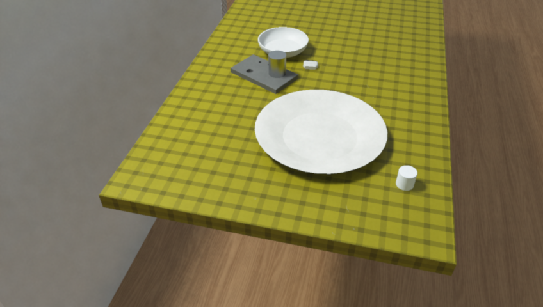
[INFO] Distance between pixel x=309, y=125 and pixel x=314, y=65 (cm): 18
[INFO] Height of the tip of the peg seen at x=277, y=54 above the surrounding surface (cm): 4
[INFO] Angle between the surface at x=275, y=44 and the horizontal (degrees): 0
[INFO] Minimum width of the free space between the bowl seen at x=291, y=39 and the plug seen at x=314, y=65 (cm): 2
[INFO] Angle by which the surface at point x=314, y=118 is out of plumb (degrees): 90
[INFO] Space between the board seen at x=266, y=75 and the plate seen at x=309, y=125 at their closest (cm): 4
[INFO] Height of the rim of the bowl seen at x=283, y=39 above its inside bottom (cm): 2
